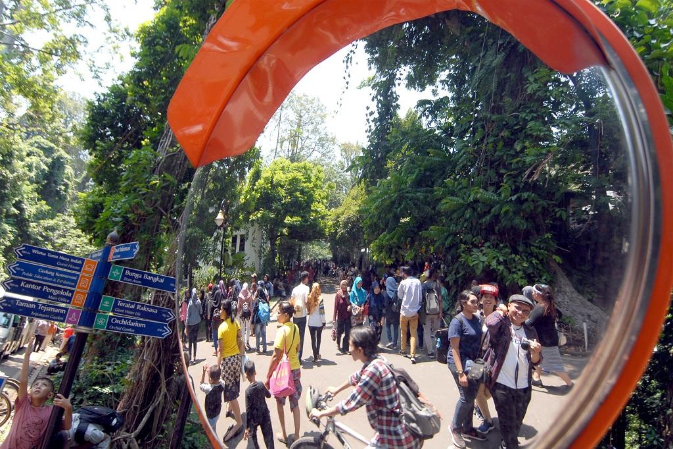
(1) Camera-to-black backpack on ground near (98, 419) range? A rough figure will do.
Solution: 3.4 m
